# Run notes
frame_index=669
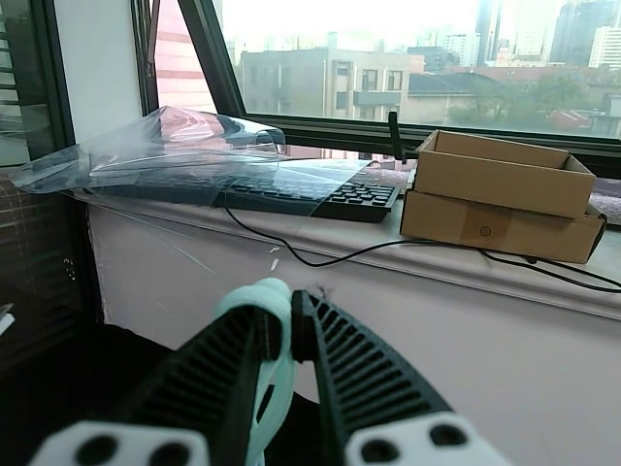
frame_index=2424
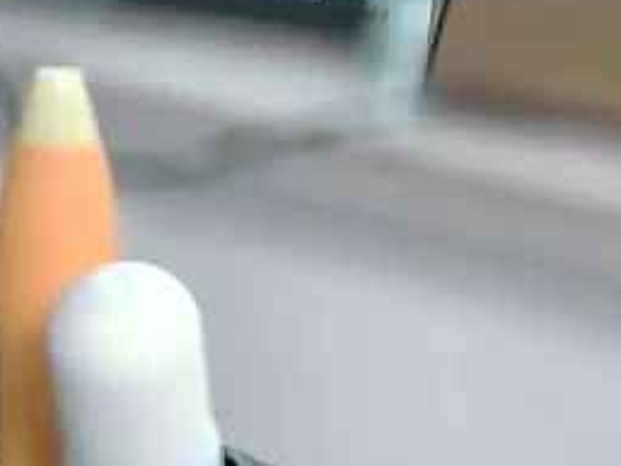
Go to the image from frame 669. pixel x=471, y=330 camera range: 20.1 in
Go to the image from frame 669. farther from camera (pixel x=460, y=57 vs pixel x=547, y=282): pixel x=460, y=57
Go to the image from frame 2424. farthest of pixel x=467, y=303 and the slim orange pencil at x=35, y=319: pixel x=467, y=303
